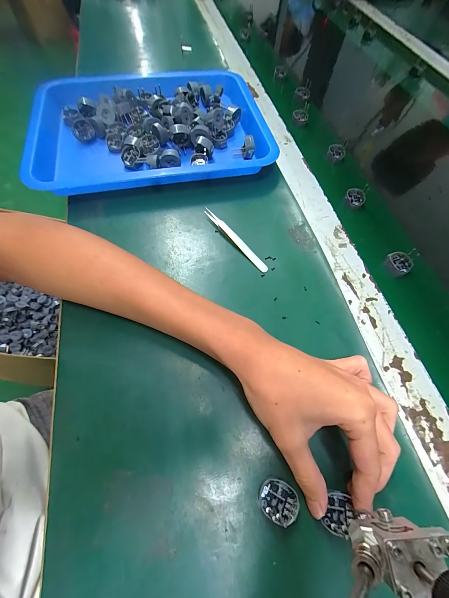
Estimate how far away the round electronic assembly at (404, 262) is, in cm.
30.1
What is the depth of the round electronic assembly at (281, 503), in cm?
18.7
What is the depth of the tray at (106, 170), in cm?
37.5
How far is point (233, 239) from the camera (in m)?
0.294
